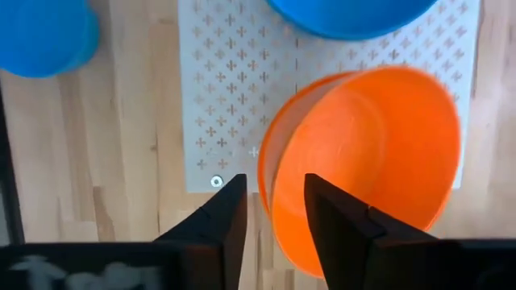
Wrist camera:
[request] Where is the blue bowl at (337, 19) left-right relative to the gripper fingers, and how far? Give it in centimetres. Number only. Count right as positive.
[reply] 4
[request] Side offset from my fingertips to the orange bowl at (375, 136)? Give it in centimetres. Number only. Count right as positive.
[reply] 7
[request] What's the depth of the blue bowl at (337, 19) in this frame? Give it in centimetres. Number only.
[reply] 17
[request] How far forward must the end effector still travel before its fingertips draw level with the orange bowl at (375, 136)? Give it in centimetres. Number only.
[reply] 7
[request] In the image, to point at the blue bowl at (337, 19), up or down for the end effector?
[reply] up
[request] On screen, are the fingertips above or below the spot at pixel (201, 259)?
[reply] above
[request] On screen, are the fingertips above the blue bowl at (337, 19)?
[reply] no
